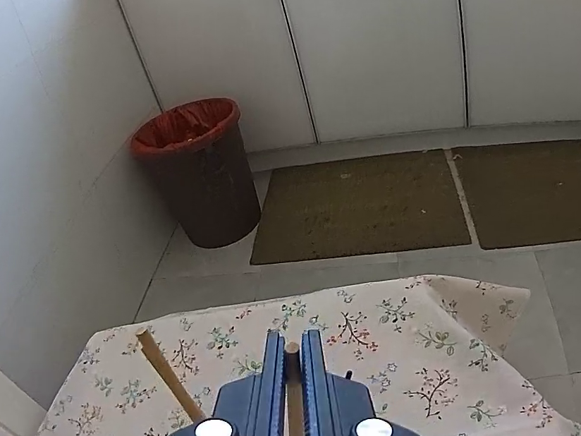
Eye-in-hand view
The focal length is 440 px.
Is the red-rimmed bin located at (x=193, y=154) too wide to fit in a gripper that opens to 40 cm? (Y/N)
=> N
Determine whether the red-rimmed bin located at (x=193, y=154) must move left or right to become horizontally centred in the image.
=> right
